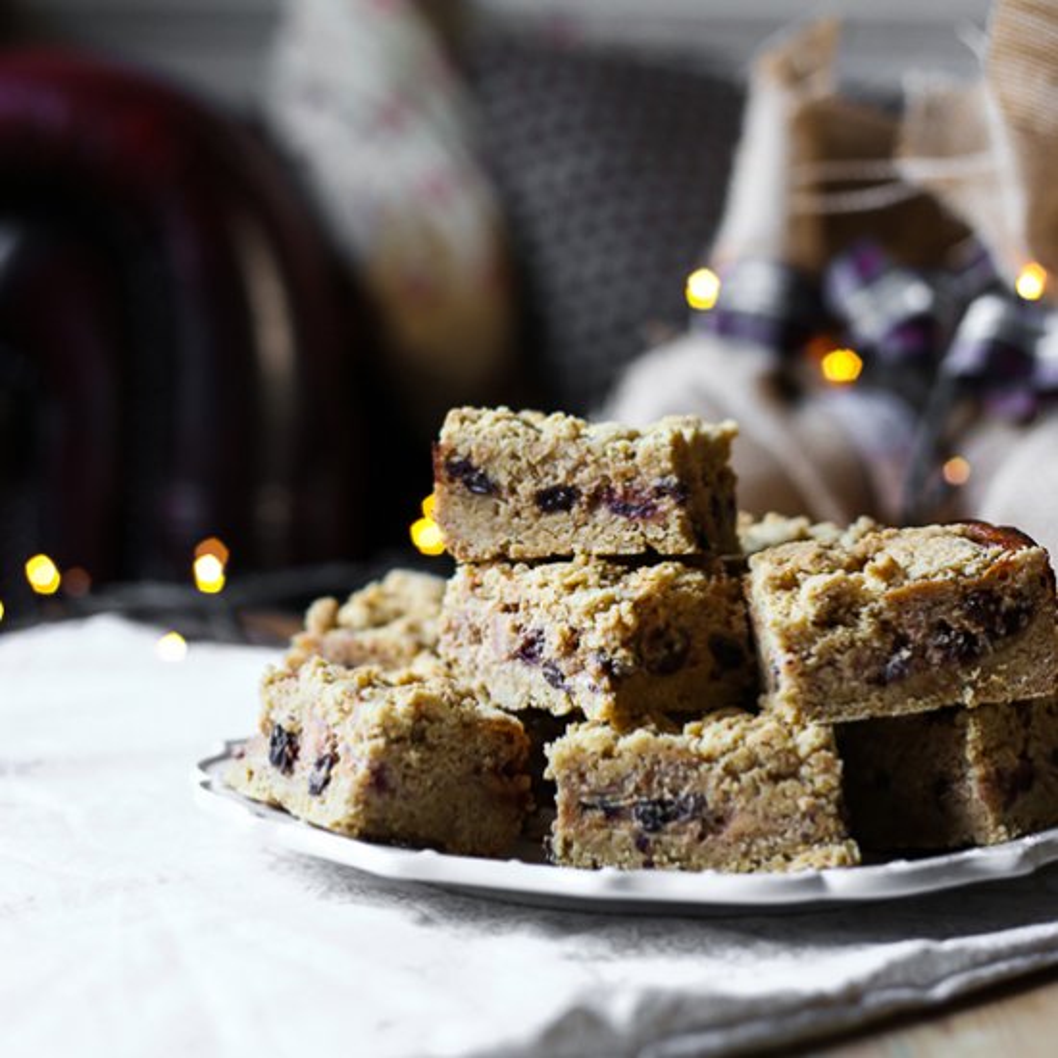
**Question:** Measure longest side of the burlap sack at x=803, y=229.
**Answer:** 167 mm.

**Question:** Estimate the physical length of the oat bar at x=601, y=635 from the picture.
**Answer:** 70 mm.

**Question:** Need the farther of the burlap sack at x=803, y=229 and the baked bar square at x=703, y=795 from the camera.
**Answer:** The burlap sack.

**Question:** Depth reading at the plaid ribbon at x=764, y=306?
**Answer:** 843 mm.

